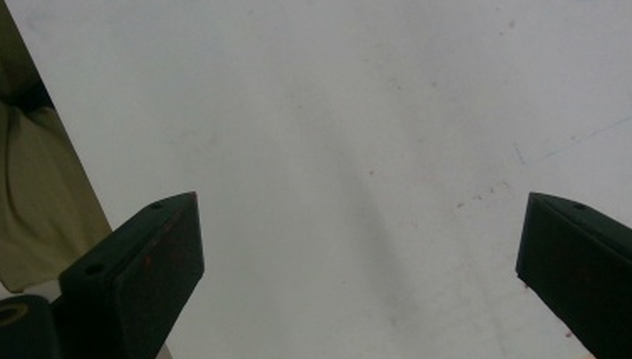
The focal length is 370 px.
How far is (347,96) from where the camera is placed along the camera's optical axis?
0.719 feet

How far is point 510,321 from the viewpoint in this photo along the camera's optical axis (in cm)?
21.3

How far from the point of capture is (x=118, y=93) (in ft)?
0.756

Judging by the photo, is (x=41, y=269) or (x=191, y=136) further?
(x=41, y=269)

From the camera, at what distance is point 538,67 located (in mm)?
210

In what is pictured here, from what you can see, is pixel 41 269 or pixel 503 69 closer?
pixel 503 69

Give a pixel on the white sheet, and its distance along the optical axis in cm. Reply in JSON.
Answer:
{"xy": [347, 113], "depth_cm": 21.9}

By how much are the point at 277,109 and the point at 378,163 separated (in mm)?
69

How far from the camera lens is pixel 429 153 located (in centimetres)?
21.6

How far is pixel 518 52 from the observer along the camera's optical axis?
211 millimetres

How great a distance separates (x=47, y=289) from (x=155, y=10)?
29.9cm

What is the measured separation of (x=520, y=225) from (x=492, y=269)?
0.031 m

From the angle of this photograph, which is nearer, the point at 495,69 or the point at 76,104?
the point at 495,69

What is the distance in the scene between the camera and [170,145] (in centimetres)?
22.8

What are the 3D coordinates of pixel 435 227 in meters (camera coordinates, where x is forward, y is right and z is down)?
(0.216, 0.071, 0.029)

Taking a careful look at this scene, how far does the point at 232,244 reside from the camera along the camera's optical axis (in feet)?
0.740

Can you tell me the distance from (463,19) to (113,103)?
220 millimetres

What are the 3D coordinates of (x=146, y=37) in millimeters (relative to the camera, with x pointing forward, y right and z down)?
(229, -105, -88)
